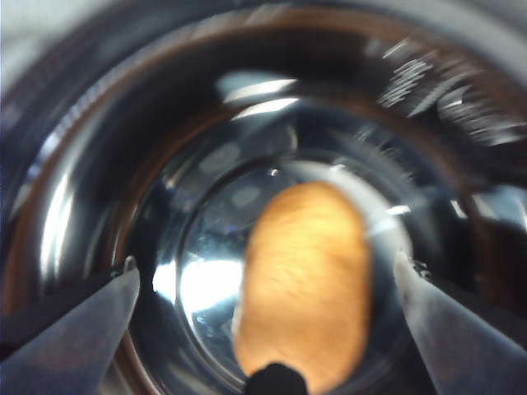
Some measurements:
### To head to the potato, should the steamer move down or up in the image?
down

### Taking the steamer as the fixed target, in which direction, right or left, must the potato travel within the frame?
left

